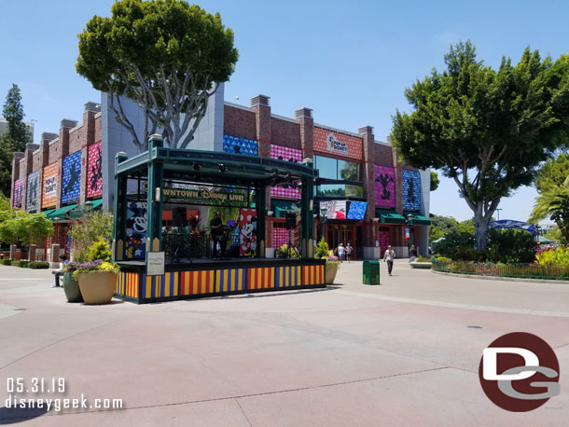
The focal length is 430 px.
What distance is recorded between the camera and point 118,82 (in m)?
23.4

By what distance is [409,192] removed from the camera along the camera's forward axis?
47312mm

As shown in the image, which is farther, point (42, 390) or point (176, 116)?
point (176, 116)

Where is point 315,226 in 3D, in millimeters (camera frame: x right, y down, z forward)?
(2870, 1156, 39688)

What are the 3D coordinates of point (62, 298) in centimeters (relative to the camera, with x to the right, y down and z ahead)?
(-713, 274, 1385)

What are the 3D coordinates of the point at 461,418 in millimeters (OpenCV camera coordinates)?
(1684, 1951, 4117)

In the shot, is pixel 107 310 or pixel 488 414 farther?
pixel 107 310

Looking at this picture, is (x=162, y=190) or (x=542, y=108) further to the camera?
(x=542, y=108)

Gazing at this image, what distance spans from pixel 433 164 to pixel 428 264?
7.01 metres

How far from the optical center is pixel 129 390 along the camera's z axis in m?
4.79

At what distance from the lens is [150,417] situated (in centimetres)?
405

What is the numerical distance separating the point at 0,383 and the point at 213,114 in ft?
92.7

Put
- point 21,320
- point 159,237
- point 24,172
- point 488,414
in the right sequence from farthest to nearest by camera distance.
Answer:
point 24,172 > point 159,237 > point 21,320 > point 488,414

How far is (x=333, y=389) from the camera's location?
4.92 m

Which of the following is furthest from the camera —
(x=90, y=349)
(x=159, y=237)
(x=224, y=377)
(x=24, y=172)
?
(x=24, y=172)

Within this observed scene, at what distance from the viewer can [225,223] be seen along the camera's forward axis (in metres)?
25.3

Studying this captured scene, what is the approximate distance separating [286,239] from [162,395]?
32247 mm

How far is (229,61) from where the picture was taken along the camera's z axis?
75.2 feet

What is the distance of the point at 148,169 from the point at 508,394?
1114 cm

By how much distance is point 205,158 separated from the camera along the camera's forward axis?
44.1 feet

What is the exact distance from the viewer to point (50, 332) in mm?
8008

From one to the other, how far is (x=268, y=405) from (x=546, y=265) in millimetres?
18465

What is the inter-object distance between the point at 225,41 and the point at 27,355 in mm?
19435
